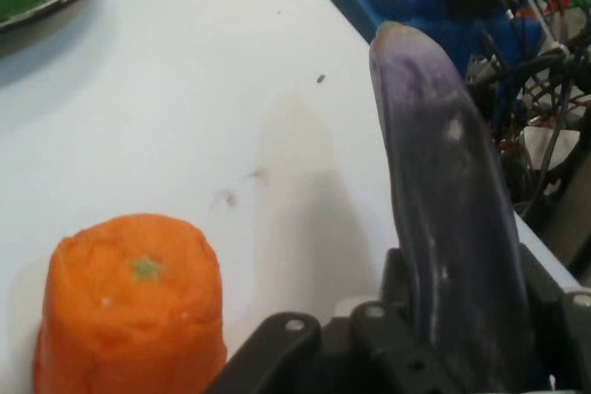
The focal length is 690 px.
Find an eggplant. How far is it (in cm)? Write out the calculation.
Pixel: (451, 239)
Endpoints: (394, 218), (508, 198)
Size in pixels = √((508 - 394)² + (218 - 198)²) = 116 px
Actual size ≈ 2.9 cm
Depth = focal length · actual size / size in pixels = 690 · 2.9 / 116 = 17.2 cm
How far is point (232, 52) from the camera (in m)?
0.374
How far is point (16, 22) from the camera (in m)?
0.300
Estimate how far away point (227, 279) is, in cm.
26.3
